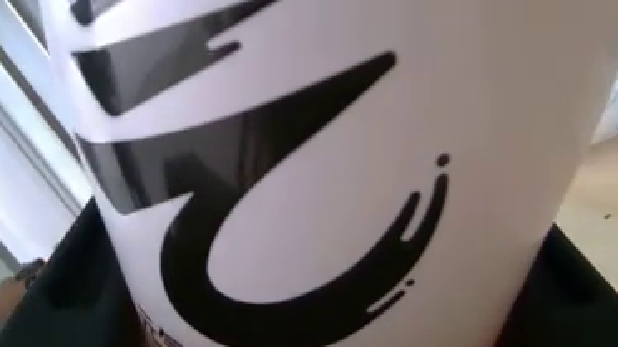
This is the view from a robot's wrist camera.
What's the distance to point (92, 337) from the camera position? A rough figure will do.
74 mm
How far back from the lens is point (617, 208)? A rough figure will do.
338 mm
the camera and point (436, 171) more than 26 mm apart?
yes
What distance is the bottle at (348, 117) from the camera at? A rough figure will do.
57 mm
Give me the range from the camera to point (480, 271). A rough figure will do.
73 mm
is point (328, 158) closer than 30 mm to the camera
no
What distance separates point (158, 203) from the camera? A rough figure will do.
65 mm
How far does point (228, 293) lie from the point of view of this shot? A rough figure will do.
69 mm
